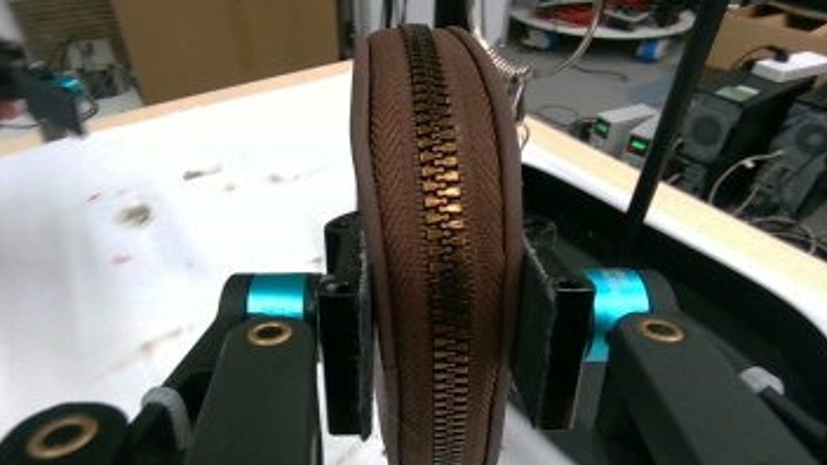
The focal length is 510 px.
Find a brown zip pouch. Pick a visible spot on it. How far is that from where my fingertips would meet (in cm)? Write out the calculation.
Where the fingertips would meet: at (434, 311), depth ≈ 11.2 cm
Brown zip pouch: at (431, 111), depth ≈ 8.9 cm
Forward = object depth - fingertip depth = 8.9 - 11.2 = -2.3 cm
Right of the fingertips ≈ -0.2 cm
Down from the fingertips ≈ -3.6 cm
Distance = sqrt(forward^2 + right^2 + down^2) = sqrt((-2.3)^2 + (-0.2)^2 + (-3.6)^2) = 4.3 cm
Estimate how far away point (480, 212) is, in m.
0.09
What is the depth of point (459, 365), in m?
0.10
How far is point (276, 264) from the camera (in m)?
0.35
